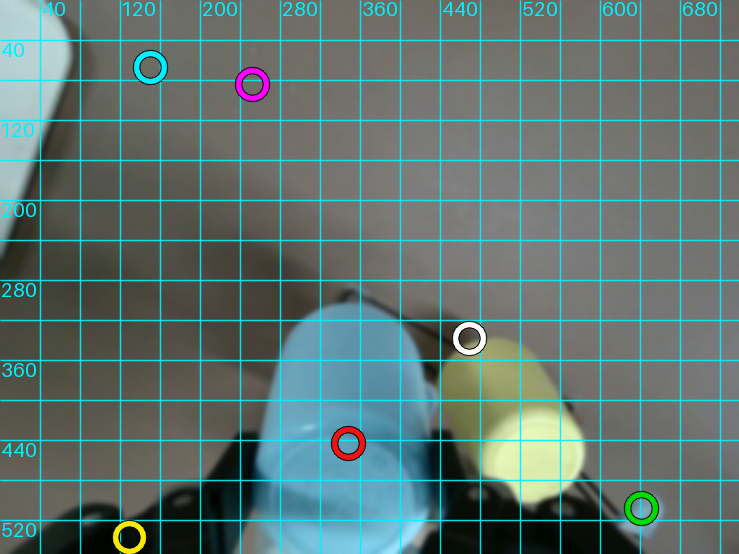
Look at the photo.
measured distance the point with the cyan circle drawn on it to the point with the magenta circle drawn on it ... 3 in
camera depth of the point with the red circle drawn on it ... 5 in
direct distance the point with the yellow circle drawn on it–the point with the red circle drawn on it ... 2 in
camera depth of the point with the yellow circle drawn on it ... 4 in
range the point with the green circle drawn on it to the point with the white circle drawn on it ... 10 in
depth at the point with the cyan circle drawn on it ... 13 in
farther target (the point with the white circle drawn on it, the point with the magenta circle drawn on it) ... The point with the white circle drawn on it
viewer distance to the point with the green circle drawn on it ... 17 in
